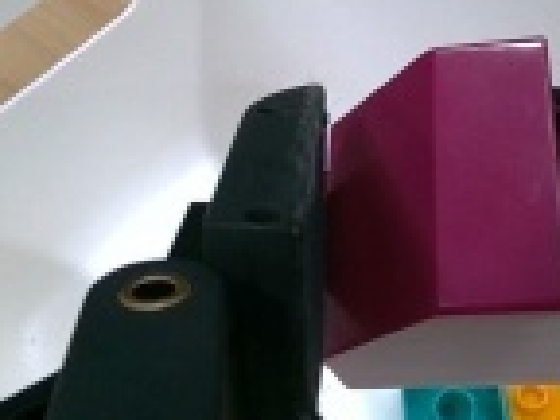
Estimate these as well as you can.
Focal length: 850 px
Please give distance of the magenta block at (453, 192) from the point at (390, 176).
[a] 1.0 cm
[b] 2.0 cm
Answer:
[a]
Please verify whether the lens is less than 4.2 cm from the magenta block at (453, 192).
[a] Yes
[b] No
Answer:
[b]
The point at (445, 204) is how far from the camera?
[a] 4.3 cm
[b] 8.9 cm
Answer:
[b]
